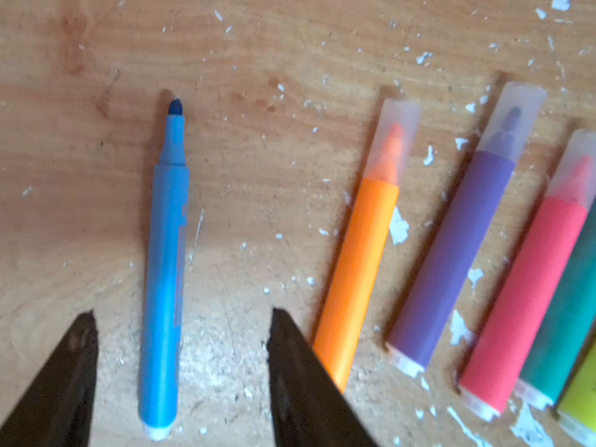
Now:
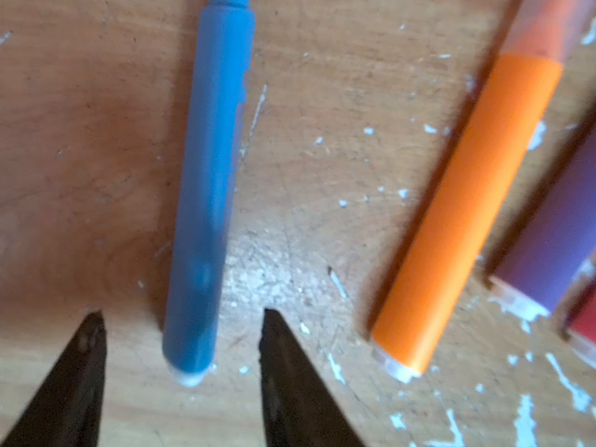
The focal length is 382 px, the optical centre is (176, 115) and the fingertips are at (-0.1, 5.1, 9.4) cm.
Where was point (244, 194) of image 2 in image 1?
[193, 288]
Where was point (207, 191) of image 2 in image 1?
[166, 286]
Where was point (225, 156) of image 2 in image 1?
[175, 262]
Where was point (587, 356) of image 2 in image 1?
[471, 407]
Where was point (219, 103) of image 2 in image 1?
[167, 228]
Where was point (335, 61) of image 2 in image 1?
[249, 189]
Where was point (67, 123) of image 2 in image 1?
[69, 244]
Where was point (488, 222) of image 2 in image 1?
[366, 298]
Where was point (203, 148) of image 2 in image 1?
[159, 258]
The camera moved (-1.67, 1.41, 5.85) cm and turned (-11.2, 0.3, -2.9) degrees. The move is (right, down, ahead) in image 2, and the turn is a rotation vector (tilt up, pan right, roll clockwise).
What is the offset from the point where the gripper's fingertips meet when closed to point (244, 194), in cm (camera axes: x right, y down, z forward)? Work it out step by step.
Same point in image 1: (193, 288)
Lens distortion: small
Corrected for the turn = (193, 288) rotated by (11.2, -0.3, 2.9) degrees = (184, 205)
Parallax in x = 184 − 244 = -60 px
Pixels from centre = 184 − 176 = 8 px
Depth = (focal length × move right − pixels from centre × move ahead) / parallax = (382 × (-1.67) − 8 × 5.85) / (-60) = (-637.94 − 46.8) / (-60) = -684.74 / (-60) = 11.4 cm
Right of the camera ≈ 2.0 cm
Down from the camera ≈ 2.2 cm
Offset = (right, down, depth) − fingertips = (2.0, 2.2, 11.4) − (-0.1, 5.1, 9.4) = (2.1, -2.9, 2.0) cm
Would the fingertips close on that exact spot? no
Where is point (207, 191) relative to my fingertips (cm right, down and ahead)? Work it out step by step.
Same point in image 1: (166, 286)
Lens distortion: small
Corrected for the turn = (166, 286) rotated by (11.2, -0.3, 2.9) degrees = (158, 202)
Parallax in x = 158 − 207 = -49 px
Pixels from centre = 158 − 176 = -18 px
Depth = (focal length × move right − pixels from centre × move ahead) / parallax = (382 × (-1.67) − (-18) × 5.85) / (-49) = (-637.94 − (-105.3)) / (-49) = -532.64 / (-49) = 10.9 cm
Right of the camera ≈ 0.9 cm
Down from the camera ≈ 2.0 cm
Offset = (right, down, depth) − fingertips = (0.9, 2.0, 10.9) − (-0.1, 5.1, 9.4) = (1.0, -3.1, 1.5) cm
Would the fingertips close on that exact spot? no
